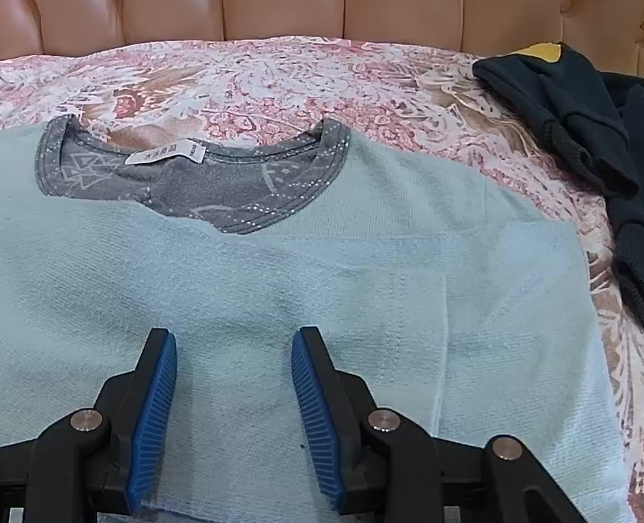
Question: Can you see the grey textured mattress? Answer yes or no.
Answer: No

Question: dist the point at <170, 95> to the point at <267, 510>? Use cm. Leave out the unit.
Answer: 27

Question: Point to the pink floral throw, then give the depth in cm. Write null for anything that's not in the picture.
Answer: <238, 83>, 28 cm

